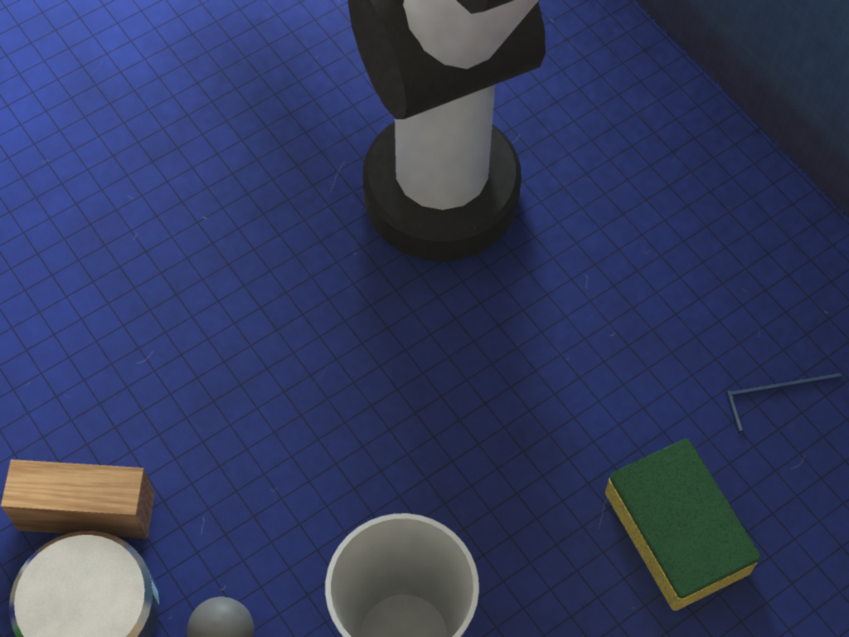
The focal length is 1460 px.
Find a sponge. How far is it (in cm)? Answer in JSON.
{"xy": [681, 523], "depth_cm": 89.1}
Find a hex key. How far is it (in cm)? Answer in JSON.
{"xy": [769, 388], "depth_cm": 96.6}
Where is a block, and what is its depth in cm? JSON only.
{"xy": [78, 498], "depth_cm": 88.5}
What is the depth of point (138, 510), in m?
0.889
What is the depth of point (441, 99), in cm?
86.0
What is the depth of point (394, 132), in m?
1.023
